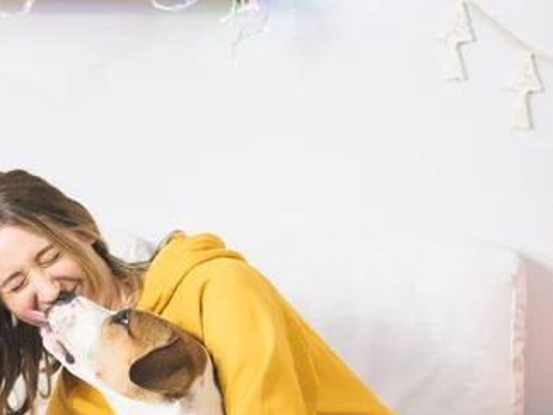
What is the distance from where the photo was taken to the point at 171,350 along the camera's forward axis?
1496 mm

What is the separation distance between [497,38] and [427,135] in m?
0.24

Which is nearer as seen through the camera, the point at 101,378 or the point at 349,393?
the point at 101,378

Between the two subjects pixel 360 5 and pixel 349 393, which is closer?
pixel 349 393

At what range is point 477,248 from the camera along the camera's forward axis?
2.43 meters

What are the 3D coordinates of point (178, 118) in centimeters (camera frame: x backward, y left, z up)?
(-264, 21, 19)

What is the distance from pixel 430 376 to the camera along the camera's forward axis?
2.36 meters

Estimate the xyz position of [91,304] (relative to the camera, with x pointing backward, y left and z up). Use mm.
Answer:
(-1531, 226, -119)

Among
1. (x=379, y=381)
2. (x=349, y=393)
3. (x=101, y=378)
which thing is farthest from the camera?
(x=379, y=381)

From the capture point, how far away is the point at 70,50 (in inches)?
105

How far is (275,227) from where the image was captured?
8.61ft

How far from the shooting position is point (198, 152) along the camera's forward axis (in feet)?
8.66

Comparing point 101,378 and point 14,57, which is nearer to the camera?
point 101,378

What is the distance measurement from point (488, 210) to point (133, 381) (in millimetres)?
1247

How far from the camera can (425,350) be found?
93.2 inches

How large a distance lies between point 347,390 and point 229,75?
1.02 metres

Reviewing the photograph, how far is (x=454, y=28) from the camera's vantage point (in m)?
2.52

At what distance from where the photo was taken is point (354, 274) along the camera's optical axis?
2.40m

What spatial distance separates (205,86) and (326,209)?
0.36 metres

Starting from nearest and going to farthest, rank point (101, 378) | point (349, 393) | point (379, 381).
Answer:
point (101, 378) → point (349, 393) → point (379, 381)

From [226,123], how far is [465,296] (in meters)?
0.63

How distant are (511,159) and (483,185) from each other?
7 cm

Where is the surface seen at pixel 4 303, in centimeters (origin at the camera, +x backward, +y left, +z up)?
(-178, 39, -14)
